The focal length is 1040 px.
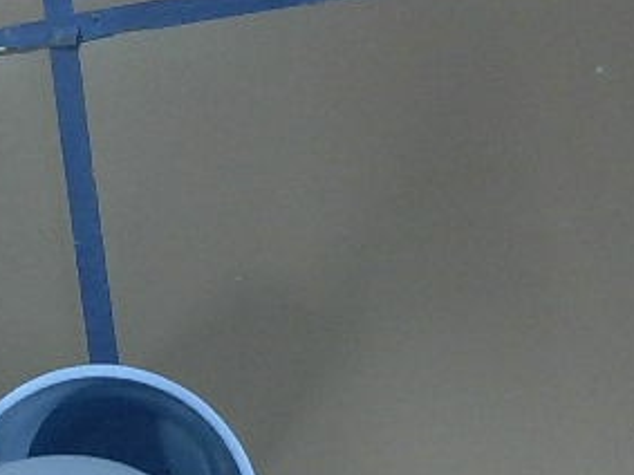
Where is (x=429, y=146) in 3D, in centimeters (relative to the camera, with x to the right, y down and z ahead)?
(3.7, -3.0, 36.0)

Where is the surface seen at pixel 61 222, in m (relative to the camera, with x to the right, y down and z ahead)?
(-0.087, -0.005, 0.351)

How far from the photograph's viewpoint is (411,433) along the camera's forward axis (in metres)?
0.347

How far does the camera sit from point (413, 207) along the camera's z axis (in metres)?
0.357

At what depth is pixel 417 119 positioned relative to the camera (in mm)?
361

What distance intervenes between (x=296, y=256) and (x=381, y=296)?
0.031 meters

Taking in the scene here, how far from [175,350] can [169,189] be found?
0.180 feet

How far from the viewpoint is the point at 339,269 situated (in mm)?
354

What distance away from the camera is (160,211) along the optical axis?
353mm

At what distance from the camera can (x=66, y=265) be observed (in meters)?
0.349

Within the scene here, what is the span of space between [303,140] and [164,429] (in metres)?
0.108

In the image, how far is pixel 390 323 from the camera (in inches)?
13.85

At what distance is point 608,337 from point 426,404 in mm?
63

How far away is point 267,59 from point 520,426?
14.9 centimetres

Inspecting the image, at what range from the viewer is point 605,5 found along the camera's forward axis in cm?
36.9

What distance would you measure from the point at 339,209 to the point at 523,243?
61 mm

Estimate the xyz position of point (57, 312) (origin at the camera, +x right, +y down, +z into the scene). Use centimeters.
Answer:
(-8.8, 2.5, 34.7)

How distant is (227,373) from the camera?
347 millimetres
